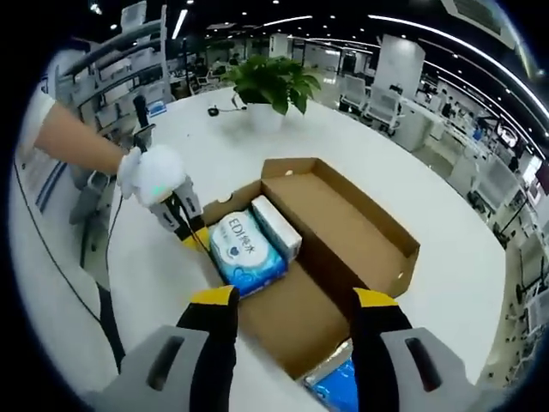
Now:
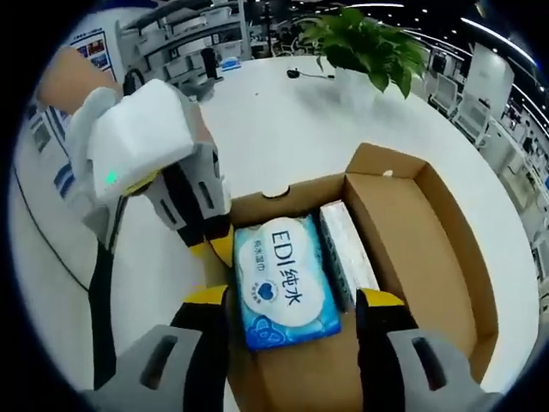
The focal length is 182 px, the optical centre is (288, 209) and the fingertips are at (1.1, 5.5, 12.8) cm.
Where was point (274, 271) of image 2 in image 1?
[235, 239]
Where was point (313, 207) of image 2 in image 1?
[248, 202]
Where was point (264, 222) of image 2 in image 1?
[222, 217]
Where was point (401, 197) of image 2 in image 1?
[302, 185]
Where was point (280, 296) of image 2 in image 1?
[243, 251]
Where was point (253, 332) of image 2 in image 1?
[235, 279]
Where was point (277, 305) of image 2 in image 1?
[243, 256]
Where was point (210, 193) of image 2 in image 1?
[193, 203]
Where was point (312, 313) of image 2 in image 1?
[264, 254]
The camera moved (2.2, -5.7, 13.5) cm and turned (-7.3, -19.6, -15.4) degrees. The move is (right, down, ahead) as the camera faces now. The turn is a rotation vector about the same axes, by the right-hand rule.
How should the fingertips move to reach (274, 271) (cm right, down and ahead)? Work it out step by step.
In image 1: (235, 239)
Lens distortion: small
Without the rotation = (235, 239) rotated by (7.3, 19.6, 15.4) degrees = (296, 209)
Disparity in y = 209 - 271 = -62 px
Pixels from centre = 209 - 209 = 0 px
Depth = (focal length × move down - pixels from centre × move ahead) / disparity = (182 × (-5.7) - 0 × 13.5) / (-62) = (-1037.4 - 0) / (-62) = -1037.4 / (-62) = 16.7 cm
Right of the camera ≈ -1.4 cm
Down from the camera ≈ 6.0 cm
Offset = (right, down, depth) - fingertips = (-1.4, 6.0, 16.7) - (1.1, 5.5, 12.8) = (-2.5, 0.5, 3.9) cm
If I closed now, would that point be between the fingertips? no
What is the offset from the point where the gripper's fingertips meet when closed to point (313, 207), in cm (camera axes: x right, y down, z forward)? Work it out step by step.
In image 1: (248, 202)
Lens distortion: small
Without the rotation = (248, 202) rotated by (7.3, 19.6, 15.4) degrees = (317, 177)
Disparity in y = 177 - 207 = -30 px
Pixels from centre = 177 - 209 = -32 px
Depth = (focal length × move down - pixels from centre × move ahead) / disparity = (182 × (-5.7) - (-32) × 13.5) / (-30) = (-1037.4 - (-432)) / (-30) = -605.4 / (-30) = 20.2 cm
Right of the camera = (x - centre x) × depth / focal length = (313 - 288) × 20.2 / 182 = 2.8 cm
Down from the camera = (y - centre y) × depth / focal length = (207 - 209) × 20.2 / 182 = -0.2 cm
Offset = (right, down, depth) - fingertips = (2.8, -0.2, 20.2) - (1.1, 5.5, 12.8) = (1.7, -5.7, 7.4) cm
If I closed now, would that point be between the fingertips? no
